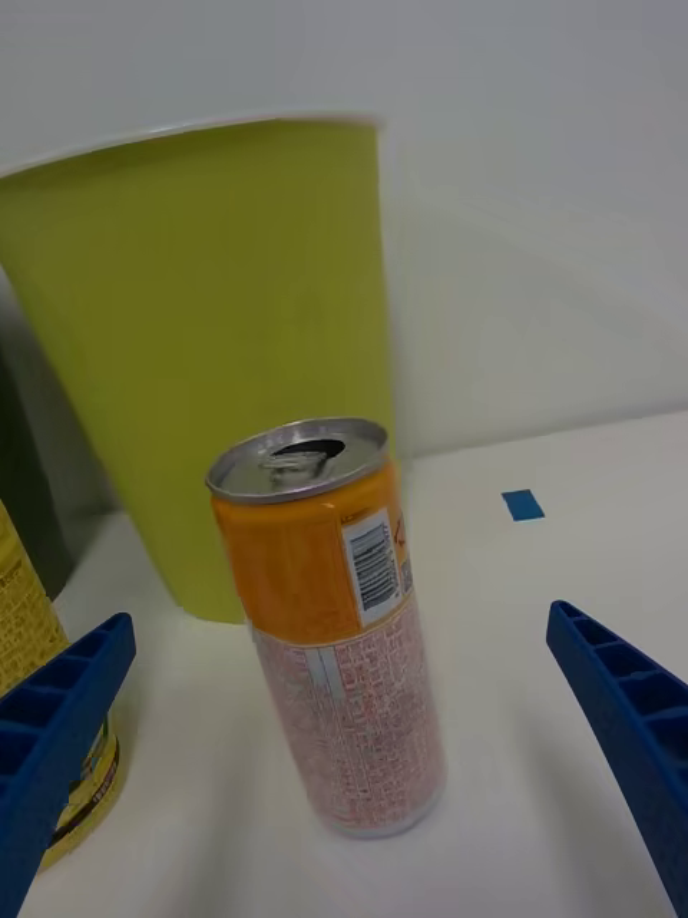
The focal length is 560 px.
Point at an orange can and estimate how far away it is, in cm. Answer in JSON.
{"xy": [316, 540], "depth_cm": 13.6}
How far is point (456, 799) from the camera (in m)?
0.194
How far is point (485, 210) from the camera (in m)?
0.389
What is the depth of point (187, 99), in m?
0.356
